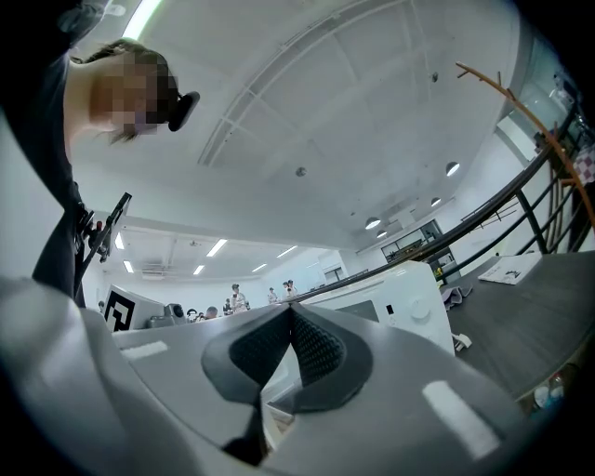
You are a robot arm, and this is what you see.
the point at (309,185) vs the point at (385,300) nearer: The point at (385,300)
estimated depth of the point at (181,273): 16.5 ft
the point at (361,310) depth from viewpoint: 1.0 ft
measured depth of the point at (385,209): 18.8 ft
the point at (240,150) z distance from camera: 7.4 ft
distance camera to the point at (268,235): 8.7 ft
